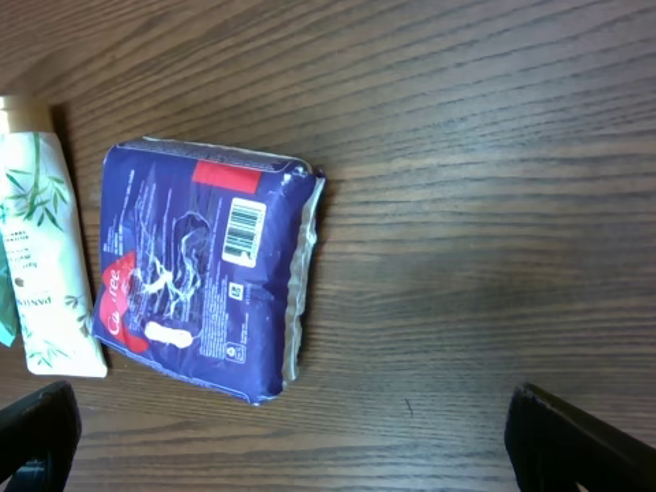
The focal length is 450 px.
The barcode at (246, 211) measures 1.7 cm across.
The real-world length of the barcode at (246, 211) comes to approximately 3.2 cm.
The z-distance from the camera to the barcode at (246, 211) is 22.5 cm.
